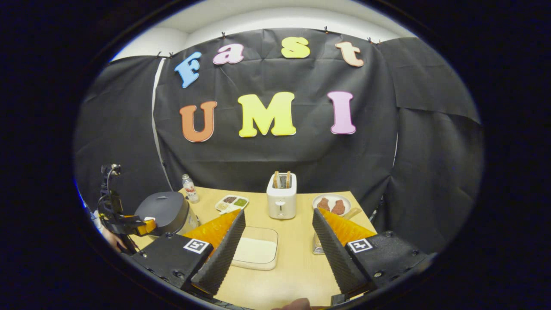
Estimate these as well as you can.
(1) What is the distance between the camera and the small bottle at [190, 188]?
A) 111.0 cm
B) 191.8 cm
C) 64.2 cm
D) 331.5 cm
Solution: C) 64.2 cm
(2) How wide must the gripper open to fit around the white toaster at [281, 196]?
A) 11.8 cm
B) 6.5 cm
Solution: A) 11.8 cm
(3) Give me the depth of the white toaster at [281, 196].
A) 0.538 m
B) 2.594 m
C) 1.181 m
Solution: A) 0.538 m
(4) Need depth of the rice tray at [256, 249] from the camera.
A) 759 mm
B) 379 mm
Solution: B) 379 mm
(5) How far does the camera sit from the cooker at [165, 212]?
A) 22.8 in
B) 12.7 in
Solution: B) 12.7 in
